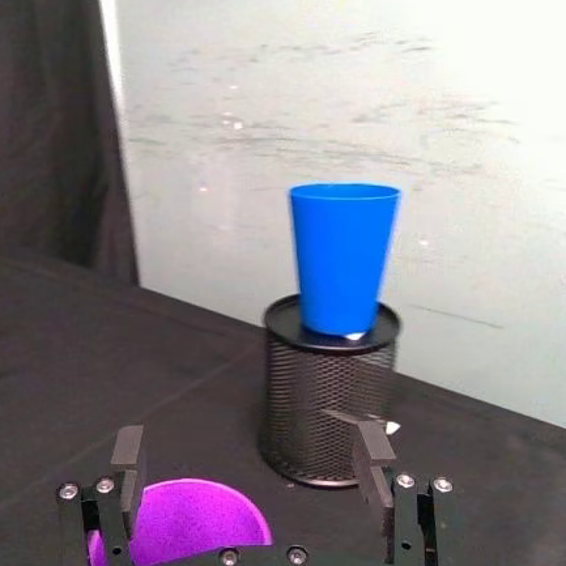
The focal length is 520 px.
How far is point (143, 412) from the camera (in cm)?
40.3
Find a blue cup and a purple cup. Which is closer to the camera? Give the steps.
Blue cup: pixel (341, 221), depth ≈ 27.3 cm
Purple cup: pixel (188, 516), depth ≈ 20.9 cm
Compare the depths: 20.9 < 27.3
Answer: purple cup
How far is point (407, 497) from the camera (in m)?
0.133
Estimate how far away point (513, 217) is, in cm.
59.7
